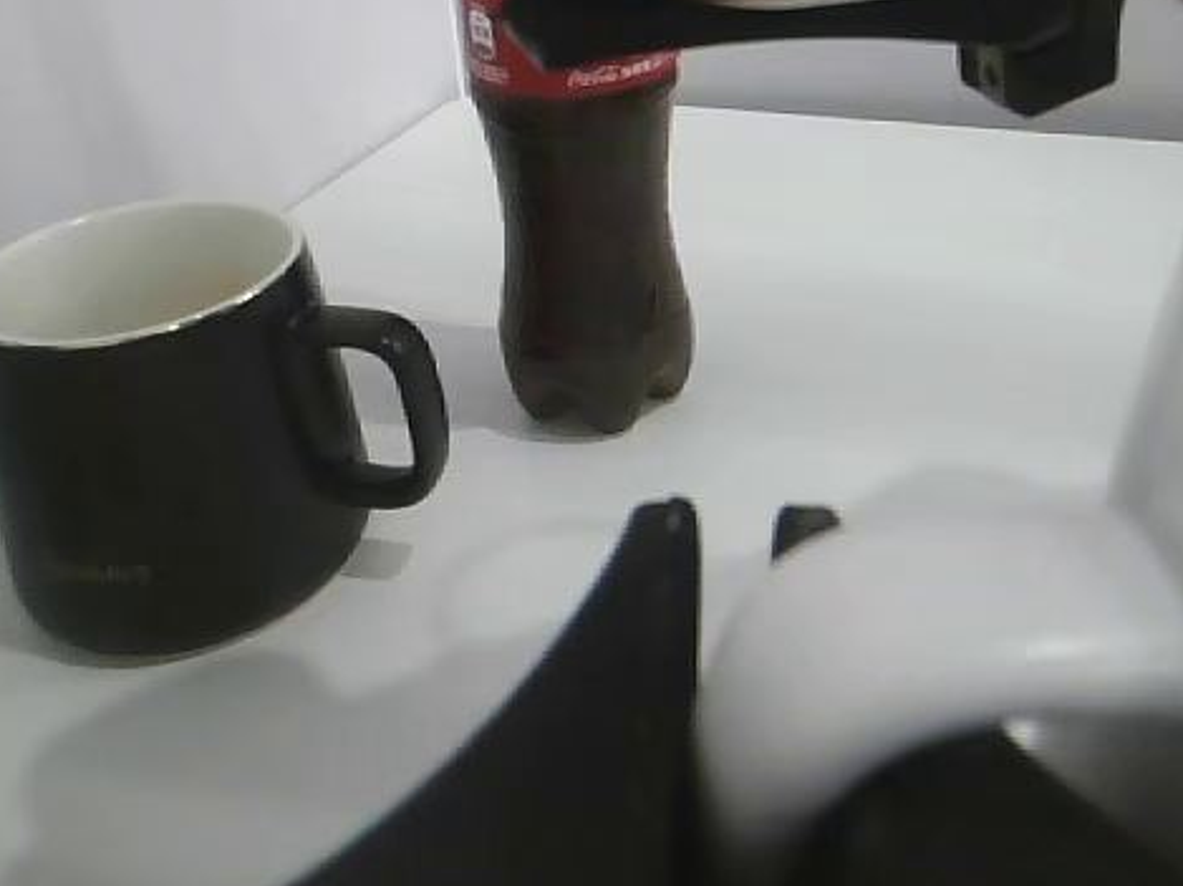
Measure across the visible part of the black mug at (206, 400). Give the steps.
True span ≈ 11.8 cm
Opposite edges: (160, 203), (260, 628)
Span in pixels = √((260 - 160)² + (628 - 203)²) = 437 px
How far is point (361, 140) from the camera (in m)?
0.60
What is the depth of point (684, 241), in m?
0.51
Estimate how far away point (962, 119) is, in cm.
64.0
